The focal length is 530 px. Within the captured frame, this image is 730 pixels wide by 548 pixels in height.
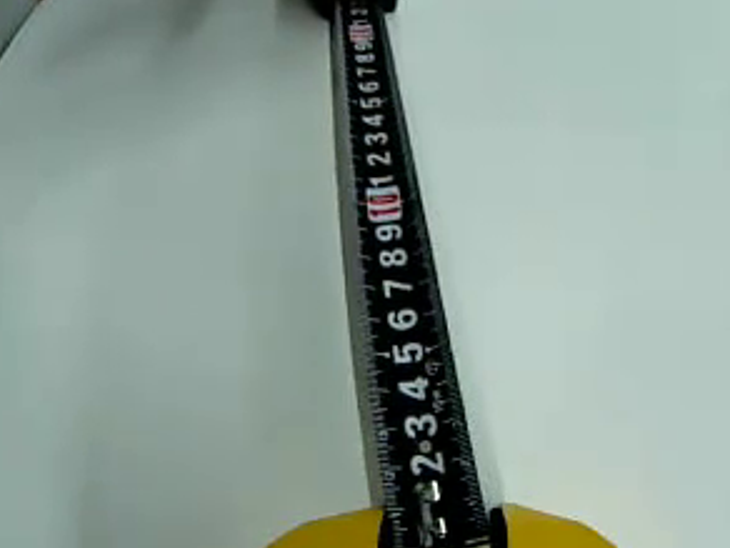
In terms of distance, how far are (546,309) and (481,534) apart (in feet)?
0.23

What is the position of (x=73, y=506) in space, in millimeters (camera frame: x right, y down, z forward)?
(-91, 70, 132)

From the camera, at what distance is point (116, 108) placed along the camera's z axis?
21.9 centimetres

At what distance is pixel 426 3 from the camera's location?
23.7 cm

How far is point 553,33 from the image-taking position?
218 mm

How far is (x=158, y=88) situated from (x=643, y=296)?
219 millimetres

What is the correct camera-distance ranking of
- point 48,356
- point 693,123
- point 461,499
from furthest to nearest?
point 693,123
point 48,356
point 461,499

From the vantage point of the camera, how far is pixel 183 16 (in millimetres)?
256

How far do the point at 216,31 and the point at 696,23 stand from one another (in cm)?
25.6

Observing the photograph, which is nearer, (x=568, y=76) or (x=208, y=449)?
(x=208, y=449)

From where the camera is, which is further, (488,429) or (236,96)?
(236,96)

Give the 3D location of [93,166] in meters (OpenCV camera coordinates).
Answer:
(-0.116, -0.043, 0.201)

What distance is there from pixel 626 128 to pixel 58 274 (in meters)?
0.23

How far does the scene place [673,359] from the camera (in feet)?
0.45

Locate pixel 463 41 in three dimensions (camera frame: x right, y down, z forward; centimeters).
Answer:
(4.2, -10.4, 21.8)

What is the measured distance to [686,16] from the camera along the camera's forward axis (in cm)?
22.5

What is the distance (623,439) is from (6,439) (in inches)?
7.65

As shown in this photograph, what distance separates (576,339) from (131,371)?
5.33 inches

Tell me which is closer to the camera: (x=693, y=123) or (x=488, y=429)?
(x=488, y=429)

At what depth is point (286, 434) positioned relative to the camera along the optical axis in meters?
0.14

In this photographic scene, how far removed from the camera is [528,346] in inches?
5.72

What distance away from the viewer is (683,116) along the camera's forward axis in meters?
0.19

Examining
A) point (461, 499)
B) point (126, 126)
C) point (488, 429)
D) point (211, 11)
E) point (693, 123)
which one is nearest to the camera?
point (461, 499)
